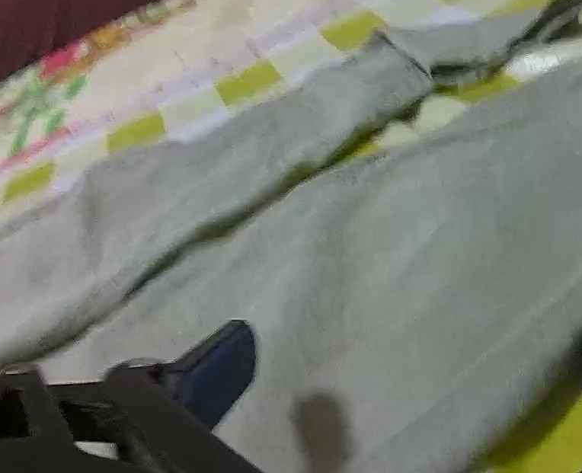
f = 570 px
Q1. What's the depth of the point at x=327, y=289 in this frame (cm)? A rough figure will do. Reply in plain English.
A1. The depth is 20 cm.

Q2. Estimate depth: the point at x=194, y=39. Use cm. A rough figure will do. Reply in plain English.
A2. Somewhere near 65 cm.

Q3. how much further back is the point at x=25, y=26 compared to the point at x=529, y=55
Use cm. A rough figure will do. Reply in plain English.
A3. Something like 151 cm.

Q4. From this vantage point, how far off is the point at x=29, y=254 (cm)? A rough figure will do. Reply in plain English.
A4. It's roughly 36 cm from the lens.

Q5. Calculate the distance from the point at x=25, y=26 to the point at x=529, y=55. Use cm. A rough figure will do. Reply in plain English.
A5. Straight line: 201 cm.

